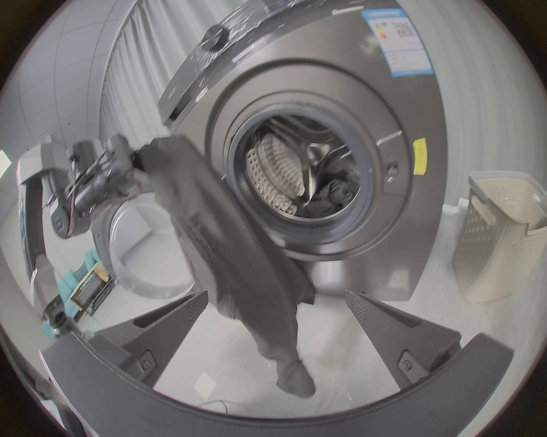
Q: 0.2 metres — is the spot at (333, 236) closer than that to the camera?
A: no
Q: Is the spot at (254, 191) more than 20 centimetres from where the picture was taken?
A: yes
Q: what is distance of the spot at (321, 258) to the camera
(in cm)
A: around 38.9 centimetres
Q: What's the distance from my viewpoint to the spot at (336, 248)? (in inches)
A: around 13.7 inches
